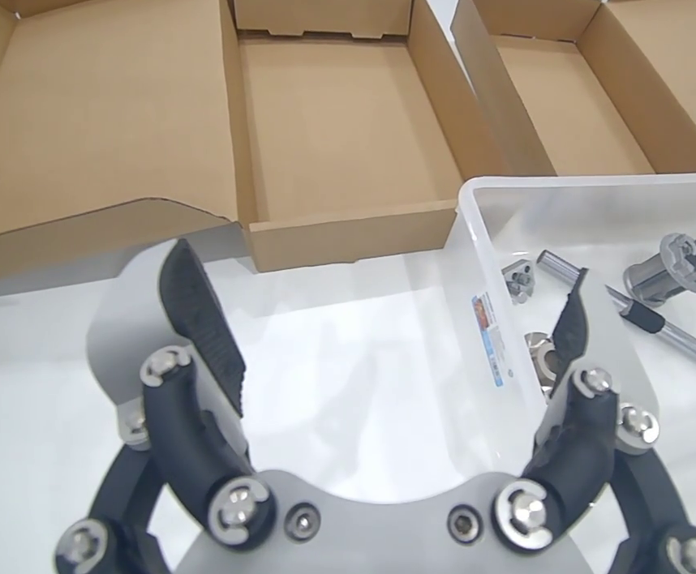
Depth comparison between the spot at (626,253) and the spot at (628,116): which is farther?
the spot at (628,116)
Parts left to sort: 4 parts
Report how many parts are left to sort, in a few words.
4 parts
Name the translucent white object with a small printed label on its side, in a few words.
A plastic bin
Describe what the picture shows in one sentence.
A two-fingered gripper is open over a white surface, with open cardboard boxes behind it and a translucent plastic bin of metal parts on the right.
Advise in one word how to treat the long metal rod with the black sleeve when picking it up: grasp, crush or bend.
Grasp
